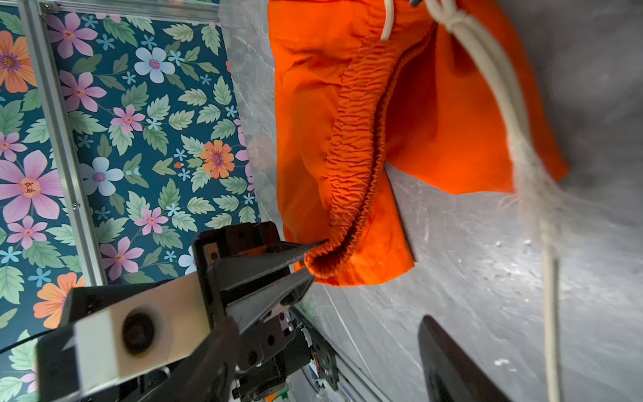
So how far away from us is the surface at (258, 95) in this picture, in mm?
493
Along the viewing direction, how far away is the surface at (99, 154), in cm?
60.3
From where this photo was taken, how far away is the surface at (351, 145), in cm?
15.1
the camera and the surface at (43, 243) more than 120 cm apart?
no
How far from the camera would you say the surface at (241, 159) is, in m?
0.754
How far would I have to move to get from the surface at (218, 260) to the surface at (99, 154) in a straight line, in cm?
64.9
